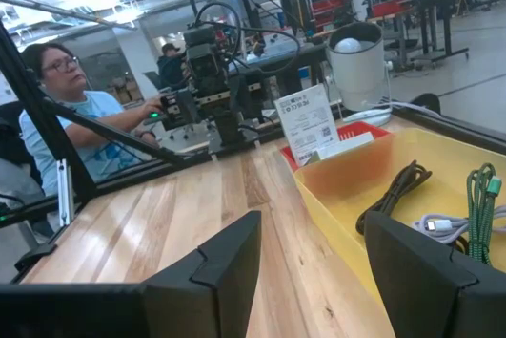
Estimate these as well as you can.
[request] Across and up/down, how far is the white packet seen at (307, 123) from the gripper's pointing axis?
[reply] Right: 0.9 in and down: 2.1 in.
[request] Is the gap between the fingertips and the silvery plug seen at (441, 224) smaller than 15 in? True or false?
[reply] True.
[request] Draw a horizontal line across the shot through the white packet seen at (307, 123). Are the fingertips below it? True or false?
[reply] True.
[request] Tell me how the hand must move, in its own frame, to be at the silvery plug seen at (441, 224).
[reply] Right: 5.3 in, down: 3.7 in and forward: 6.1 in.
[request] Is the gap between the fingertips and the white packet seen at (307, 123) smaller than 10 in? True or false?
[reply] False.
